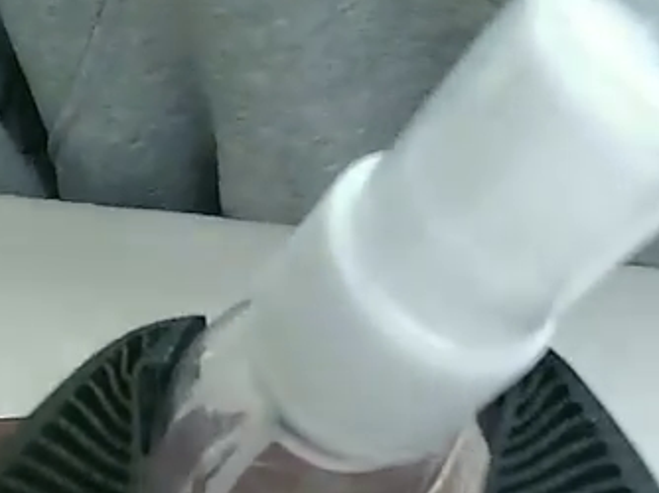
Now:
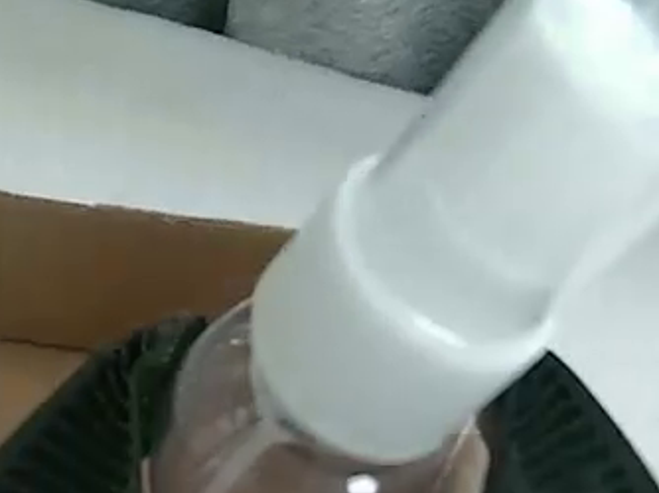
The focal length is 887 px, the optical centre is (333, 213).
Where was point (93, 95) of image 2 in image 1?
[109, 291]
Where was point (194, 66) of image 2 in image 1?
[195, 247]
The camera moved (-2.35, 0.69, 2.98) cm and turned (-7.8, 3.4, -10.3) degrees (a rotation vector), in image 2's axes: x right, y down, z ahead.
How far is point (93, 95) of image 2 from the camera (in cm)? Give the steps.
Same point in image 1: (109, 291)
Lens distortion: small
With the camera's turn undone = (109, 291) rotated by (7.8, -3.4, 10.3) degrees = (53, 124)
Disparity in x = 53 - 93 = -40 px
Pixels from centre = 53 - 333 = -280 px
Depth = (focal length * move right - pixels from centre * move ahead) / disparity = (887 * (-2.35) - (-280) * 2.98) / (-40) = (-2084.45 - (-834.4)) / (-40) = -1250.05 / (-40) = 31.3 cm
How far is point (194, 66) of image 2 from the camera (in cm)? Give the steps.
Same point in image 1: (195, 247)
Lens distortion: small
With the camera's turn undone = (195, 247) rotated by (7.8, -3.4, 10.3) degrees = (147, 96)
Disparity in x = 147 - 194 = -47 px
Pixels from centre = 147 - 333 = -186 px
Depth = (focal length * move right - pixels from centre * move ahead) / disparity = (887 * (-2.35) - (-186) * 2.98) / (-47) = (-2084.45 - (-554.28)) / (-47) = -1530.17 / (-47) = 32.6 cm
